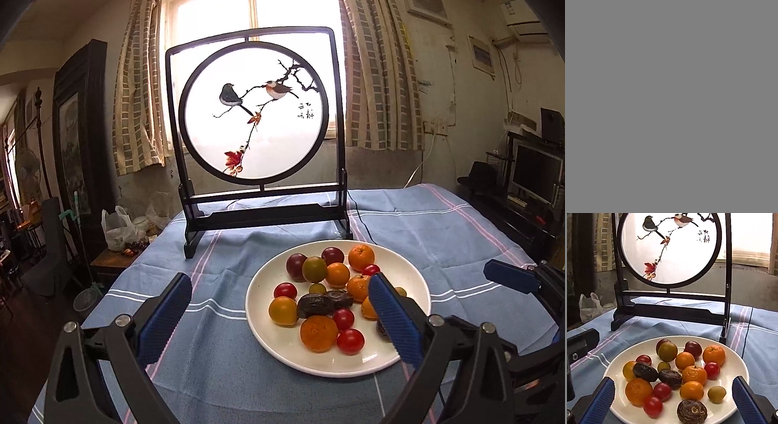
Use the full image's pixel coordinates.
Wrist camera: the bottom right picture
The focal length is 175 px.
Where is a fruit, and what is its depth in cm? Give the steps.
Location: (692, 374)
Edges: (682, 373), (707, 377)
Size in pixels = sqrt((707 - 682)^2 + (377 - 373)^2) = 25 px
Physical size: about 4.3 cm
Depth = focal length * physical size / size in pixels = 175 * 4.3 / 25 = 30.1 cm
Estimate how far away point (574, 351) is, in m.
0.11
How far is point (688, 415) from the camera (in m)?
0.21
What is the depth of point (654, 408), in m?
0.23
